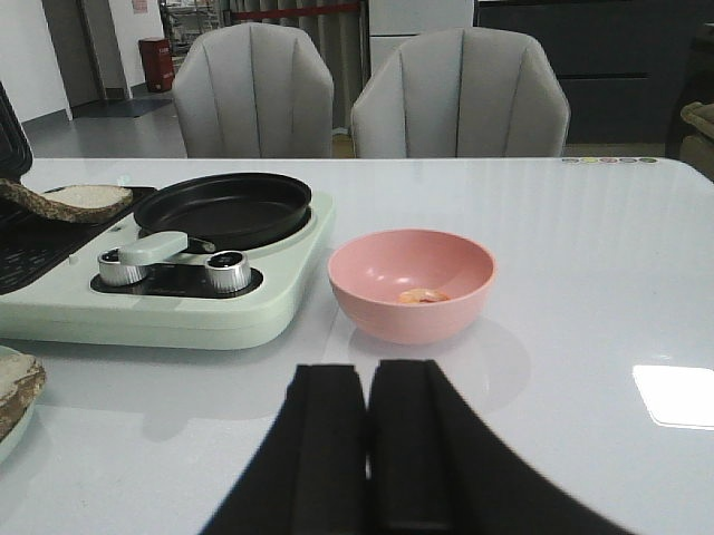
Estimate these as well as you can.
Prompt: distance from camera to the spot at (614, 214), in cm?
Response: ~65.0cm.

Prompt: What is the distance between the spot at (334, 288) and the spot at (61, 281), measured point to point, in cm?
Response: ~21.2cm.

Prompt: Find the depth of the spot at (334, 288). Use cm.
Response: ~41.0cm.

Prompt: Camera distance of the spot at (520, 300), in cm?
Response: ~48.7cm.

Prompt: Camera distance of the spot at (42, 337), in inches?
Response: ~16.5in.

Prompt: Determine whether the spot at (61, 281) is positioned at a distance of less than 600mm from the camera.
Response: Yes.

